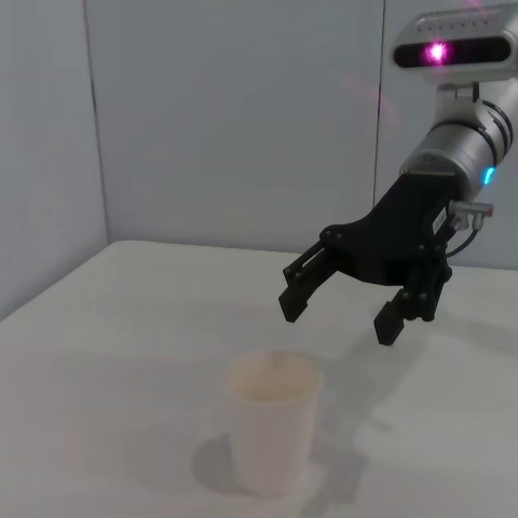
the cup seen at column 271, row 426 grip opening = 5.8 cm
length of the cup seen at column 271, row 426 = 10.0 cm
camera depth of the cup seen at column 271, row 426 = 42.9 cm
